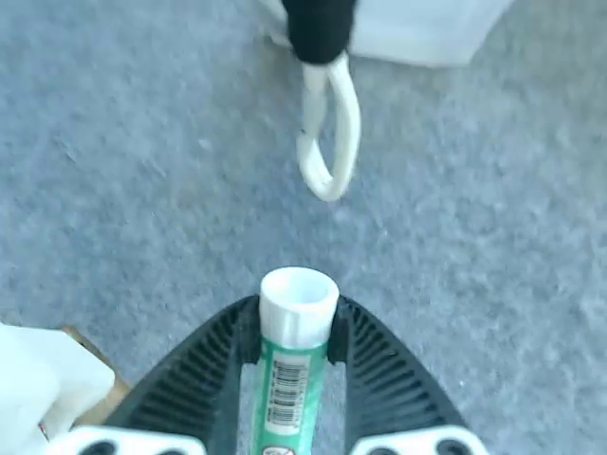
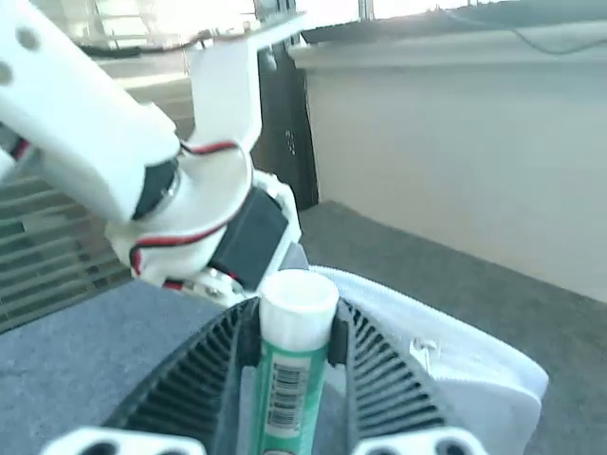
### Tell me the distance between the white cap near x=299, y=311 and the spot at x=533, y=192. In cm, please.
about 43.7 cm

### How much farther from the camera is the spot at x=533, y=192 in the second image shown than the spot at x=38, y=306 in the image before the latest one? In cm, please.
21.5 cm

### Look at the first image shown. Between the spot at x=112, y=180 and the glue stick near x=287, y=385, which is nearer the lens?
the glue stick near x=287, y=385

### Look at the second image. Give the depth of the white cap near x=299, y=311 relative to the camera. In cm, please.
about 10.4 cm

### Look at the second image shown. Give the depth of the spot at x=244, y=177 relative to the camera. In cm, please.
about 15.5 cm

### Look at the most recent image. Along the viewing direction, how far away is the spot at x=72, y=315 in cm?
about 55.0 cm

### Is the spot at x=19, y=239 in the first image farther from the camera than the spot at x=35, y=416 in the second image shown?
no

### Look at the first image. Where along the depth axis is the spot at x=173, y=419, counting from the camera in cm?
about 7.9 cm

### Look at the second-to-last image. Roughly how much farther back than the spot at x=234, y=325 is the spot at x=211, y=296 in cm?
about 13.3 cm

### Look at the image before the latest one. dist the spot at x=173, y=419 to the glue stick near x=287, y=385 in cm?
about 3.9 cm

